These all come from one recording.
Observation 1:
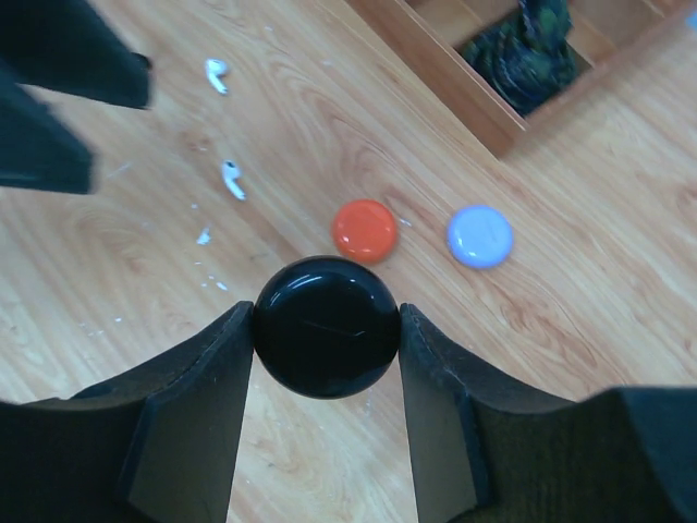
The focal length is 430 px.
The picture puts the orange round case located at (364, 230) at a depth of 0.318 meters.
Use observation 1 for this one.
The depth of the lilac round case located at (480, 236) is 0.320 meters.
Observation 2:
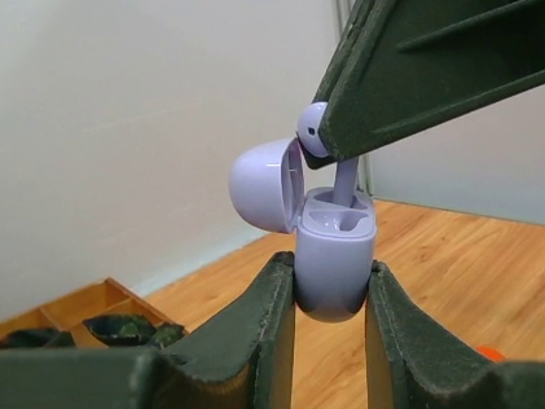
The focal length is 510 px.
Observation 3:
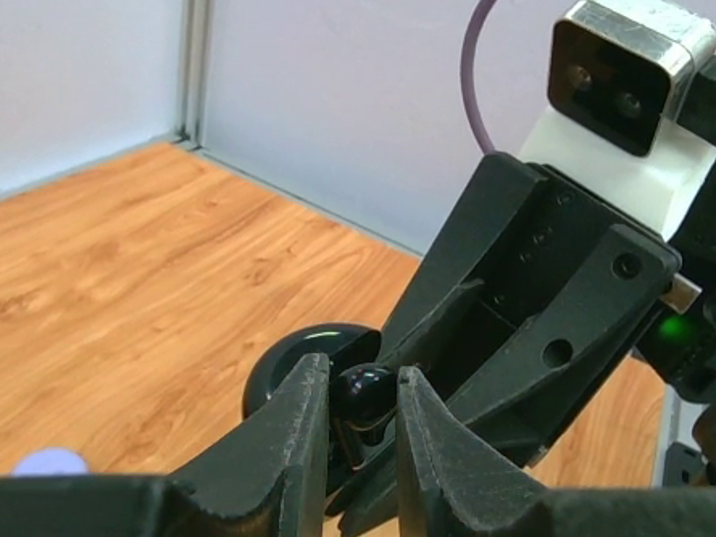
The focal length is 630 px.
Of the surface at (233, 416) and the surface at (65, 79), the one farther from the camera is the surface at (65, 79).
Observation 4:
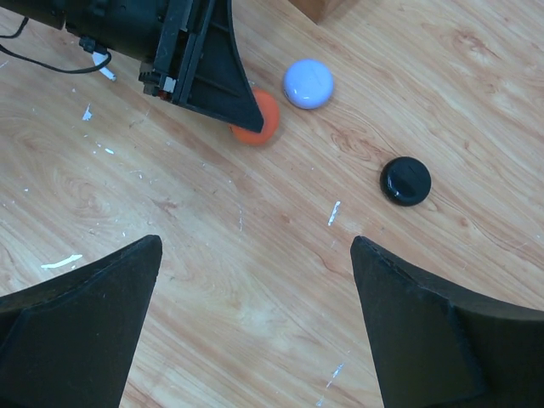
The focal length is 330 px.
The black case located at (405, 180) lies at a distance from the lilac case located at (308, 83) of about 0.132 meters.
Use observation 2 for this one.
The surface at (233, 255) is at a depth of 0.819 meters.
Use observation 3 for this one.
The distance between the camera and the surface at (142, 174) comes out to 0.795 meters.
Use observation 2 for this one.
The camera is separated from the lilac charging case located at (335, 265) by 0.119 meters.
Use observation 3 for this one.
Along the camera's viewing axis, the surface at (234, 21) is 0.864 meters out.
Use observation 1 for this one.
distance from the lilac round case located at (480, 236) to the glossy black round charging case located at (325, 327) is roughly 0.219 meters
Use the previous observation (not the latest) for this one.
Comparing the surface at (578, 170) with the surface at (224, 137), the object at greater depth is the surface at (224, 137).
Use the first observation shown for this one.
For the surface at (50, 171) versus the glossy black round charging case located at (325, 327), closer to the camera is the surface at (50, 171).
